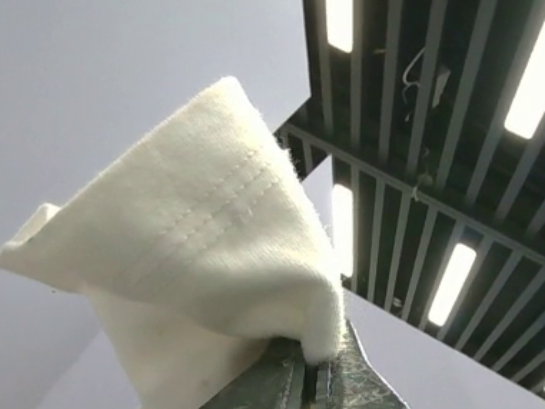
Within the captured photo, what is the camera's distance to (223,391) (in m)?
0.093

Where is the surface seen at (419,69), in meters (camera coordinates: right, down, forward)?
(0.689, -0.628, 2.625)

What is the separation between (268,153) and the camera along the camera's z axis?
0.121m

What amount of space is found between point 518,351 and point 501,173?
159.7 cm

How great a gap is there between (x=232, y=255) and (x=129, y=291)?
0.90 inches

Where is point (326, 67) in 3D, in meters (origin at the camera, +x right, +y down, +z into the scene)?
(0.292, -0.711, 3.019)

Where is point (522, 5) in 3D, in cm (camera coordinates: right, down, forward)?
(89.1, -71.2, 197.7)

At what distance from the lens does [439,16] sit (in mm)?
2224

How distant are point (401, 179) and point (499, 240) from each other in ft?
2.143

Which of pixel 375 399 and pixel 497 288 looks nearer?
pixel 375 399

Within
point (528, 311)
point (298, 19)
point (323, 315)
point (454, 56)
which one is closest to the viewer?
point (323, 315)

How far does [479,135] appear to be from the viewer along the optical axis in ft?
8.727

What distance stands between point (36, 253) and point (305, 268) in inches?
2.13

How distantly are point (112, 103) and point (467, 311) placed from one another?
3609mm

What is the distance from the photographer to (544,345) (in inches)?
133.98

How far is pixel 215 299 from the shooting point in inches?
4.64

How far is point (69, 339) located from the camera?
78.6 cm

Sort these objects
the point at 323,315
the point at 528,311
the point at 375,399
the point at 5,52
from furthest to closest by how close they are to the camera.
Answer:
1. the point at 528,311
2. the point at 5,52
3. the point at 323,315
4. the point at 375,399

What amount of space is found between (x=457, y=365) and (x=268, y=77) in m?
0.532

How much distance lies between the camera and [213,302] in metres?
0.119

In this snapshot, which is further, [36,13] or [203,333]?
[36,13]

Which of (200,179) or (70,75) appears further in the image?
(70,75)

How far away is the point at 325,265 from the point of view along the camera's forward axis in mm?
114
